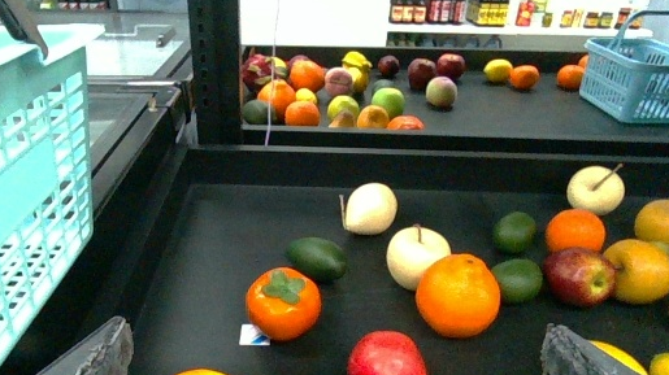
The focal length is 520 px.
Input: Planning a pinch grasp on the pear @ x=370, y=209: how wide is it? (Unit: centimeters)
Output: 8.4 centimetres or so.
Input: In three-dimensional space, how far apart are the pear @ x=370, y=209 and the basket handle @ x=616, y=40? (Unit: centimeters)
Output: It's about 131.7 centimetres.
